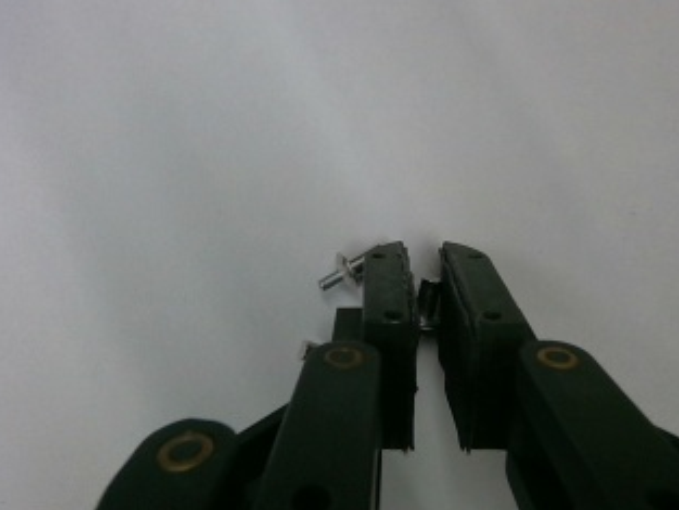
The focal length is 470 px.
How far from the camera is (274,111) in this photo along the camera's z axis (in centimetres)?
11.8

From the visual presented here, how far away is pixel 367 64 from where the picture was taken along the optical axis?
0.12m

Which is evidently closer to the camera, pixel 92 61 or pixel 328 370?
pixel 328 370

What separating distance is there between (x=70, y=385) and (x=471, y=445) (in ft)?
0.31

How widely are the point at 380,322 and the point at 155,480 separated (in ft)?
0.12

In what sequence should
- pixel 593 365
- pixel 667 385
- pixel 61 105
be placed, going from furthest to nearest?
pixel 61 105, pixel 667 385, pixel 593 365

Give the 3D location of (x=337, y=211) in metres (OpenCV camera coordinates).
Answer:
(0.000, -0.010, 0.114)

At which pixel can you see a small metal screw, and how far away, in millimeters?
[339, 272], 112 millimeters

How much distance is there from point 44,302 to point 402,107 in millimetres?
98

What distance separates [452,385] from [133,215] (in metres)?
0.09

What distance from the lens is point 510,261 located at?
0.358 feet

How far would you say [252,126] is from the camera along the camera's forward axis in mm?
118

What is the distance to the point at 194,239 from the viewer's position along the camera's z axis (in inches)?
4.60

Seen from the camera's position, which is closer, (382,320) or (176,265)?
(382,320)

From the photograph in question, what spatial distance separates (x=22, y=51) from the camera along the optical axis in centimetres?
12.5

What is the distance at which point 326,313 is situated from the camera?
11.2 cm

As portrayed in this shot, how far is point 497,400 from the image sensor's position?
7.4 cm

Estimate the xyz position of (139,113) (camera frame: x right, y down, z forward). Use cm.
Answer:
(-4.9, -3.5, 12.1)
